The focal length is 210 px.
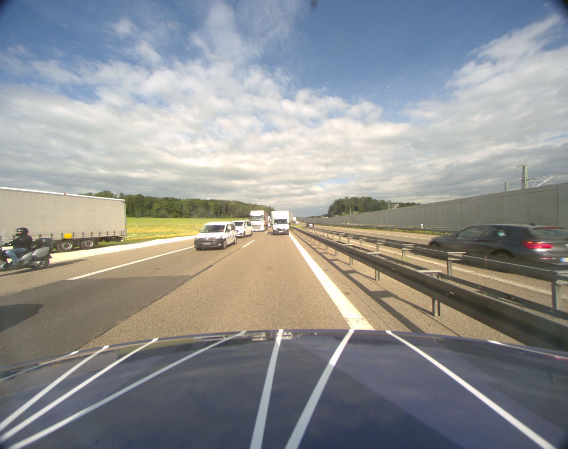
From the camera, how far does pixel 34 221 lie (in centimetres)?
1263

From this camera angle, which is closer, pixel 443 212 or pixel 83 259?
pixel 83 259

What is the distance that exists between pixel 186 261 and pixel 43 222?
11.5 metres

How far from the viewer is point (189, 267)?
27.3 ft

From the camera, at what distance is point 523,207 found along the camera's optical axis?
21.9 meters

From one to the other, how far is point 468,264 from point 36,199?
21444 millimetres

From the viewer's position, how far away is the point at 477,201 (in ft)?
88.8

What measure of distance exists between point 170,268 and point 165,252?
604 centimetres

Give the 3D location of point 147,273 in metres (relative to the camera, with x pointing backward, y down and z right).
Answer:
(-7.43, 1.76, -4.91)

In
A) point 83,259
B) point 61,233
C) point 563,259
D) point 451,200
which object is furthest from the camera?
point 451,200

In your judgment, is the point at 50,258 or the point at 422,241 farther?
the point at 422,241

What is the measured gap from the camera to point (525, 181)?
1592 inches

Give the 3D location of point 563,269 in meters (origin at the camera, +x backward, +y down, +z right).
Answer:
(-4.84, 1.03, 6.34)

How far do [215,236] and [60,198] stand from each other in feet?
37.2

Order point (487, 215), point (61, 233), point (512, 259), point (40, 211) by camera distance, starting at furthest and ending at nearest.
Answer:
point (487, 215) → point (61, 233) → point (40, 211) → point (512, 259)

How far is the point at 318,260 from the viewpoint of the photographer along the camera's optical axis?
8.97 metres

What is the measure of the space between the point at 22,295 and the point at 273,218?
2232 centimetres

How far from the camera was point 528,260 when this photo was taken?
5594 mm

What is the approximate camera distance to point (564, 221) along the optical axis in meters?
18.8

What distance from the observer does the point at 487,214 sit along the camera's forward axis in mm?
25765

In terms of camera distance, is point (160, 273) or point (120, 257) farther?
point (120, 257)

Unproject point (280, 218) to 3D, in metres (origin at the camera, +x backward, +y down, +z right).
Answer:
(-26.59, -0.76, -0.51)

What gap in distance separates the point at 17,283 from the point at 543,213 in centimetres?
3614
